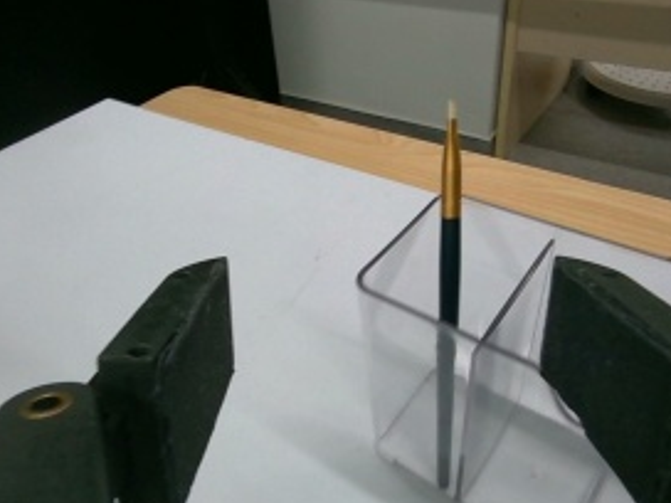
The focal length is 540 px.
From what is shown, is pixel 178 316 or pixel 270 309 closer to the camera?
pixel 178 316

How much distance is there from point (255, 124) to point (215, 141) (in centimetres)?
7.2

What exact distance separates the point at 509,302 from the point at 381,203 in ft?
0.717

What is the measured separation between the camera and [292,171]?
1.375 feet

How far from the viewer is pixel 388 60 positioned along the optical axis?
1.514 m

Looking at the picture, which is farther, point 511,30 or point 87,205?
point 511,30

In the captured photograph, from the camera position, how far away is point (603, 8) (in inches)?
45.82

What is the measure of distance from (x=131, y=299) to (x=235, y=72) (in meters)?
1.348

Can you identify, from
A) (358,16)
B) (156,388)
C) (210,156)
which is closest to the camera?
(156,388)

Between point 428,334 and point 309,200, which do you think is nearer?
point 428,334

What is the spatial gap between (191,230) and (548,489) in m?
0.281

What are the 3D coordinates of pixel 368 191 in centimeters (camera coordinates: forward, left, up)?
(38.8, -2.4, 4.4)

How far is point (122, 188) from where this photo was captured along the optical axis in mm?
426

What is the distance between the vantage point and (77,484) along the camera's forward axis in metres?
0.051

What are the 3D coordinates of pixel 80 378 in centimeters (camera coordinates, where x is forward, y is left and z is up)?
(27.8, 13.3, -6.6)

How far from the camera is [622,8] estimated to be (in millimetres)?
1143

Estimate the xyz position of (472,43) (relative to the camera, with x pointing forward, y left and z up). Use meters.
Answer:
(1.347, -0.344, 0.523)

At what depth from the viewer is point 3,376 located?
28.6 centimetres

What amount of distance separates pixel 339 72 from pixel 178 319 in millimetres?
1653

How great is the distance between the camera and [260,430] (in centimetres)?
24.4

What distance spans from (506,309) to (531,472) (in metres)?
0.053

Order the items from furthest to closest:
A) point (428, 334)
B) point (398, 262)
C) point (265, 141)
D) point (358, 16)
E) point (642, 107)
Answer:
point (642, 107) > point (358, 16) > point (265, 141) > point (398, 262) > point (428, 334)

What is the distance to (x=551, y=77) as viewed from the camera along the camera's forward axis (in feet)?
5.441
